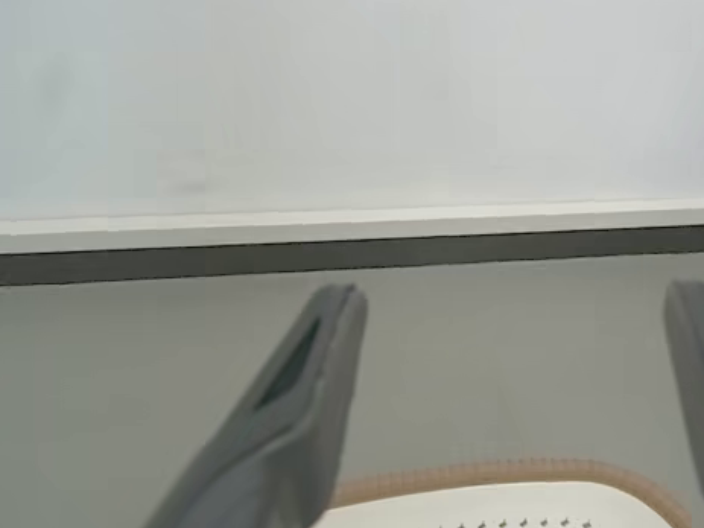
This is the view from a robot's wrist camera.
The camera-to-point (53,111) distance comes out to 57.5cm.
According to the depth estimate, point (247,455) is 7.9cm from the camera.
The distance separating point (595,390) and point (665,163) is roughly 21.9cm.
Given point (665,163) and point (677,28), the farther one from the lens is point (665,163).
